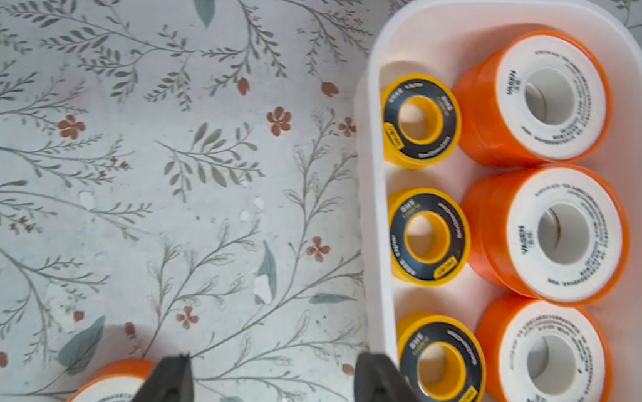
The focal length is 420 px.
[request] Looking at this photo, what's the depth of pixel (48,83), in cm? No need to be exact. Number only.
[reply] 24
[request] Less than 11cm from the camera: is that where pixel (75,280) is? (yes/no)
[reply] No
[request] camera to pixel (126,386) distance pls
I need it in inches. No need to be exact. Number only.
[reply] 9
